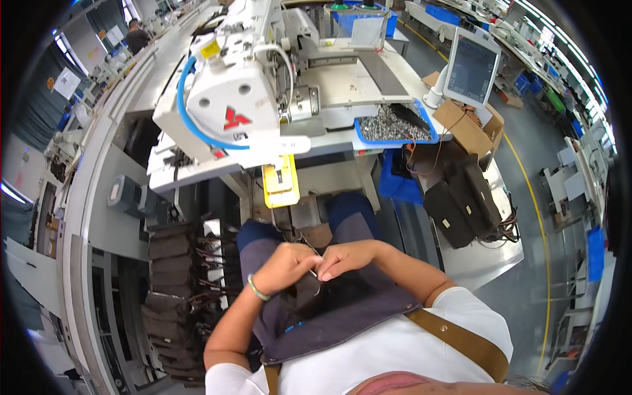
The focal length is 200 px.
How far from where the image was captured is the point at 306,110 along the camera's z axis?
400mm

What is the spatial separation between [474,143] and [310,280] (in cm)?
75.2

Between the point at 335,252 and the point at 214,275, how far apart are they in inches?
23.01

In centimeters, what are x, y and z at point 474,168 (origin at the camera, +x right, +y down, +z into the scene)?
(57.5, -13.0, 54.3)

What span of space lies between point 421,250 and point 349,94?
3.687ft

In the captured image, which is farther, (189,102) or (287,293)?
(287,293)

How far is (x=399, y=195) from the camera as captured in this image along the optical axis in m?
0.930

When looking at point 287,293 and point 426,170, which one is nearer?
point 287,293

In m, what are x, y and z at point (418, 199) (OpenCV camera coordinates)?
(0.509, -0.027, 0.883)

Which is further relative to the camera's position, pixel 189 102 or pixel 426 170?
pixel 426 170

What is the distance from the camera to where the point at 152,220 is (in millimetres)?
789

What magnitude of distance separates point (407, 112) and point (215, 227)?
34.09 inches

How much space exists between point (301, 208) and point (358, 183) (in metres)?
0.375

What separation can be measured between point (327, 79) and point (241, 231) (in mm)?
558

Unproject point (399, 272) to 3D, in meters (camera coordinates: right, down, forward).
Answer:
(0.171, 0.132, 0.359)

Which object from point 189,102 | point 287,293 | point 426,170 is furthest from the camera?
point 426,170

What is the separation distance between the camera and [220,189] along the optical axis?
1295 millimetres

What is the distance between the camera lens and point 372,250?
363 millimetres

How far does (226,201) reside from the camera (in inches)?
50.95

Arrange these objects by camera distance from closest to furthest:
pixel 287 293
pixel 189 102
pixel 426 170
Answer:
1. pixel 189 102
2. pixel 287 293
3. pixel 426 170

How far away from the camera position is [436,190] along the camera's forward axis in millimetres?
602

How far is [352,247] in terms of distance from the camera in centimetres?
36.0

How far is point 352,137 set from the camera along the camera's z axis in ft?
1.983
